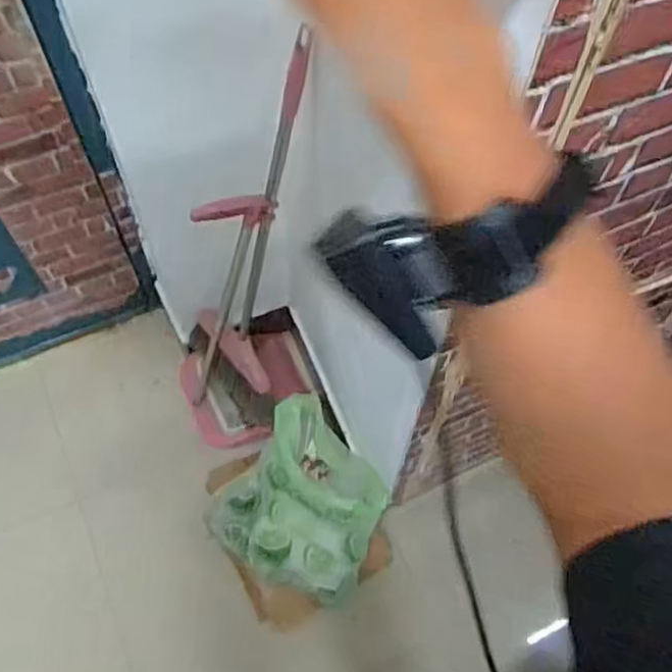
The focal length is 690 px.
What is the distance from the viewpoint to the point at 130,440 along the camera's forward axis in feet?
5.888

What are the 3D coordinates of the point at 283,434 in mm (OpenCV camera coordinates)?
(-103, 196, 1373)

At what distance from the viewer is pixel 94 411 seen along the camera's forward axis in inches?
69.18

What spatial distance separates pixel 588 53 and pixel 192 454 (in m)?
1.562

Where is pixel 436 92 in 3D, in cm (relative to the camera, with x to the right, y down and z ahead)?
(3.5, -8.5, 24.4)

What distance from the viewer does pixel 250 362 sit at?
137.0 centimetres

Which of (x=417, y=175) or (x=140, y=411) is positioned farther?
(x=140, y=411)

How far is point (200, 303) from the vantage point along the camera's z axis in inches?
57.06

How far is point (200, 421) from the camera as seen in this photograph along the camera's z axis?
59.28 inches

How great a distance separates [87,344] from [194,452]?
0.391 meters

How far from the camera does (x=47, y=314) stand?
1579 millimetres

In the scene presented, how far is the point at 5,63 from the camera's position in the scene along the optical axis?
1.065 metres

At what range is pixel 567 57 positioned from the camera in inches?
17.39

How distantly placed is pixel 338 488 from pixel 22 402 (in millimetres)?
841

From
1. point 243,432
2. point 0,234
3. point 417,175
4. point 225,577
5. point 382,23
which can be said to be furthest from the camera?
point 225,577

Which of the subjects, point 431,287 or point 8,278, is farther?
point 8,278

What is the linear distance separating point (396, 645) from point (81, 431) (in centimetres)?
93.2

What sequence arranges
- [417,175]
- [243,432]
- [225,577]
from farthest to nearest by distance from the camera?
[225,577] → [243,432] → [417,175]

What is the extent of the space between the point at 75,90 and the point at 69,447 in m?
0.949

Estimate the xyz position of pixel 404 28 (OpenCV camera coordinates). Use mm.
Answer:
(23, -103, 235)

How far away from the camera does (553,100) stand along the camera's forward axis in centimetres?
47.7

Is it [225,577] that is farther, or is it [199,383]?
[225,577]

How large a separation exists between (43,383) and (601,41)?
1.554 m
